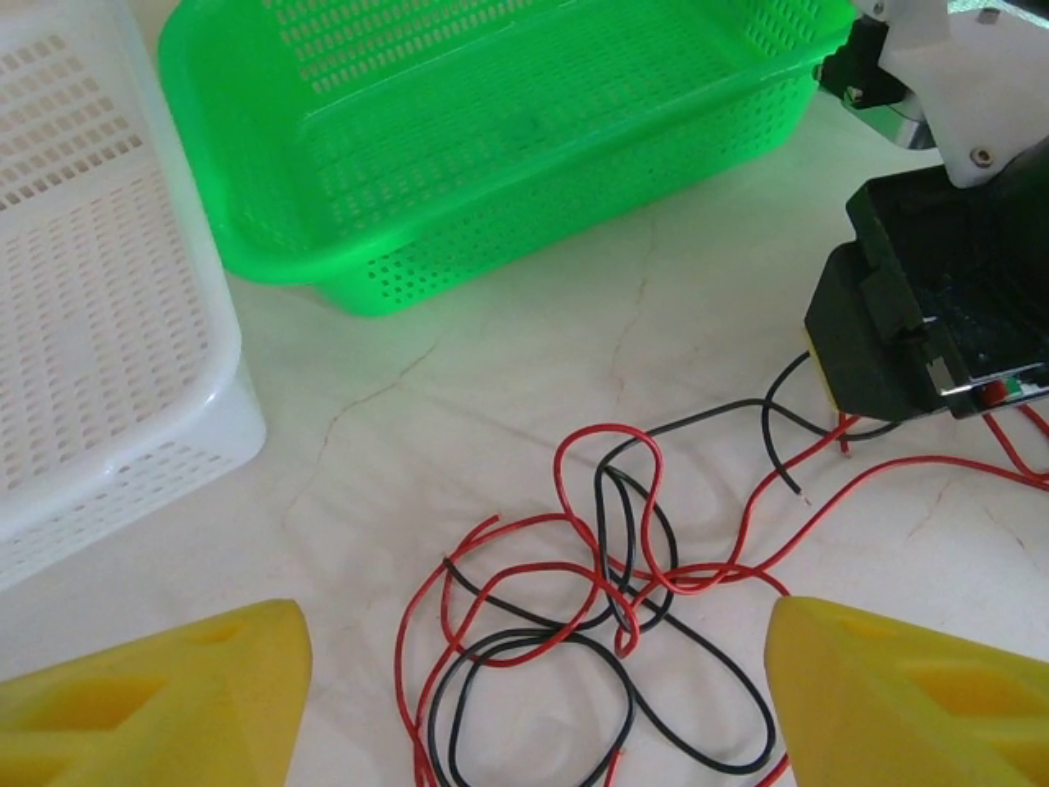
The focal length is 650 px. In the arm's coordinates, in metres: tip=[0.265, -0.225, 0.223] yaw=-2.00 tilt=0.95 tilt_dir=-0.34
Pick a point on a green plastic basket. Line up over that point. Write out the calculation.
Green plastic basket: pixel (387, 148)
Going straight down, the gripper lands at: (598, 705)
Error right in the image ≈ -0.122 m
Error up in the image ≈ 0.342 m
Image right, in the arm's axes = (cos(yaw), sin(yaw)) = (cos(-2.00), sin(-2.00)) = (-0.416, -0.909)
Image up, in the arm's axes = (-sin(yaw), cos(yaw)) = (0.909, -0.416)
Move = error right · image right + error up · image up = -0.122 · (-0.416, -0.909) + 0.342 · (0.909, -0.416) = (0.362, -0.031) m
Target = tip + move = (0.265, -0.225) + (0.362, -0.031) = (0.627, -0.256) m
Length of the move = √(0.362² + (-0.031)²) = 0.363 m
Lined up already (within 0.02 m)? 0.363 ≥ 0.02, so no
